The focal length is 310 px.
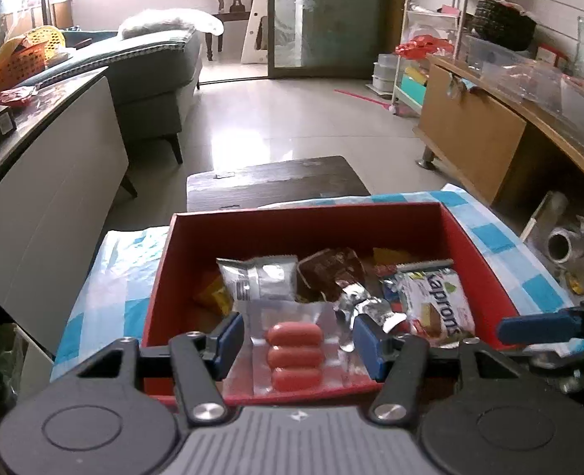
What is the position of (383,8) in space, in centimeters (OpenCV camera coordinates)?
(54.6, -140.6, 145.3)

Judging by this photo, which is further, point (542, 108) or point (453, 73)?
point (453, 73)

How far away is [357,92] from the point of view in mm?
1534

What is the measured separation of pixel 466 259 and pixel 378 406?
25.3cm

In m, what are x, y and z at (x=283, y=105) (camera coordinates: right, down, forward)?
(-0.042, -0.610, 1.348)

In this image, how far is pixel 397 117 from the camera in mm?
1291

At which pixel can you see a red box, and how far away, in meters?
(180,249), 0.273 meters

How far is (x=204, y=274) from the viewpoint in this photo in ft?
0.992

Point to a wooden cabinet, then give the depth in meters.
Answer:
[475,141], 0.644 meters

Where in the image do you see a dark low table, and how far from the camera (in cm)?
(275, 183), 47.0 cm

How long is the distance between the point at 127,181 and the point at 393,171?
32.11 inches

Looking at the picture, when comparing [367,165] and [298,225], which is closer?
[298,225]

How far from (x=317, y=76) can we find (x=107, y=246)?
1.741m

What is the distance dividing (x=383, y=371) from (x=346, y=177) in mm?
419

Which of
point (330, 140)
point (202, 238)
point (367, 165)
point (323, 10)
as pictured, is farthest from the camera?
point (323, 10)

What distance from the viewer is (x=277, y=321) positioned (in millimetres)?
228

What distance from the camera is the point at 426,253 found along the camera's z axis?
1.073 feet

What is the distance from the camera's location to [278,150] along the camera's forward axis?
1.042 m

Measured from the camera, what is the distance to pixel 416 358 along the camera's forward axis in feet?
0.266

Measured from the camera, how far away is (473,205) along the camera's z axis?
0.430 m
